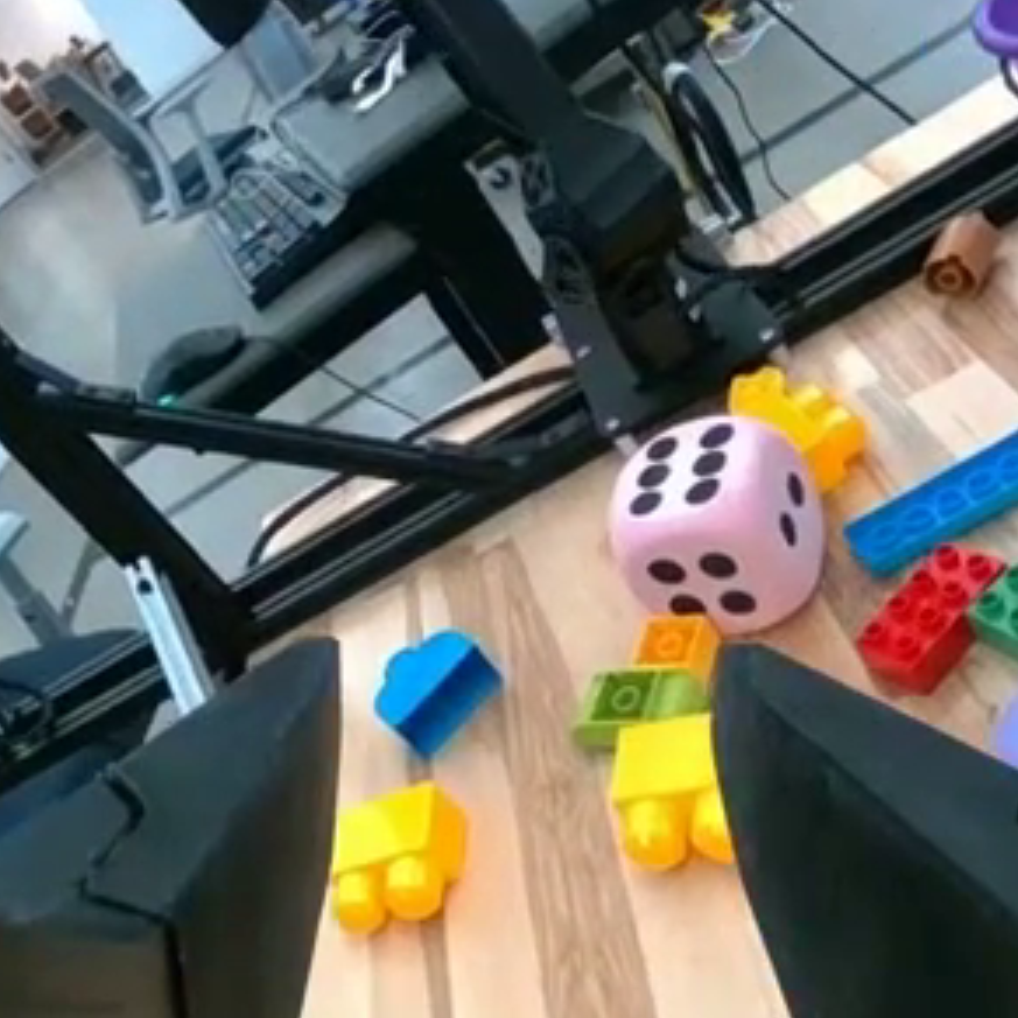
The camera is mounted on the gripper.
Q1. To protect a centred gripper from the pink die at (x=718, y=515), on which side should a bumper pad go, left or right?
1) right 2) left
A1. 1) right

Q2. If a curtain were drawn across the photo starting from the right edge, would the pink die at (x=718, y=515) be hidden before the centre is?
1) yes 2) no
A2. 1) yes

